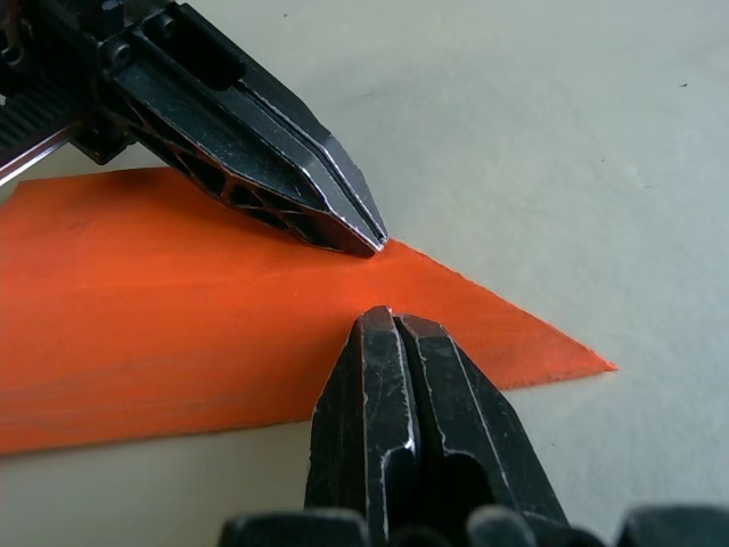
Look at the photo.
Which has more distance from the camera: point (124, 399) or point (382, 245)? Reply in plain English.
Point (382, 245) is more distant.
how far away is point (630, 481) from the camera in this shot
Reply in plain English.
I'd say 9.0 centimetres.
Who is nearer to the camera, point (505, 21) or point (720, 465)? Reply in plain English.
Pretty sure it's point (720, 465).
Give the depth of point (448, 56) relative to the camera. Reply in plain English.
Roughly 17.6 centimetres from the viewpoint.
